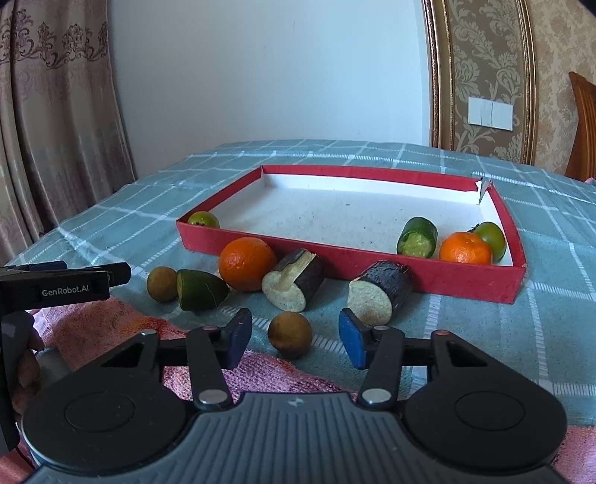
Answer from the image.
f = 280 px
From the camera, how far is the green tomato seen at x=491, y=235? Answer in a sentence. Measured from the camera, the green tomato seen at x=491, y=235 is 19.4 centimeters away.
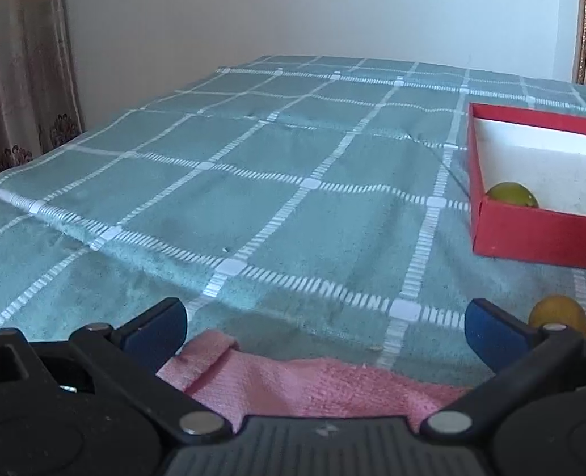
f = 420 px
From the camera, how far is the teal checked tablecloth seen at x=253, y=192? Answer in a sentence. Measured from the camera, the teal checked tablecloth seen at x=253, y=192 is 28.6 centimeters away.
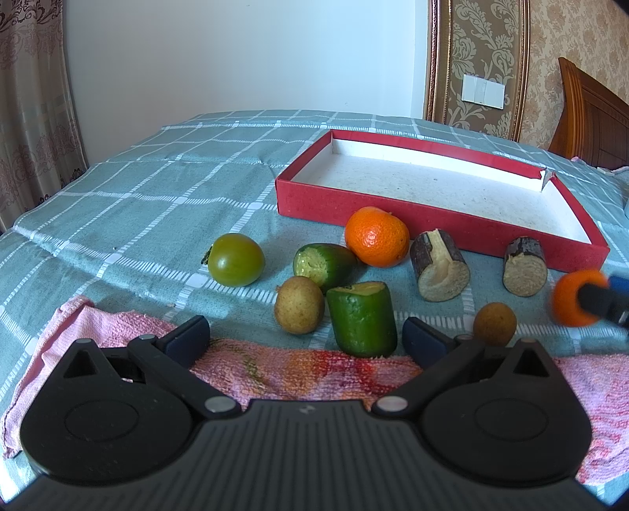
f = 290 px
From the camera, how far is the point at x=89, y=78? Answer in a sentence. Measured from the camera, the point at x=89, y=78 is 68.4 centimeters away.
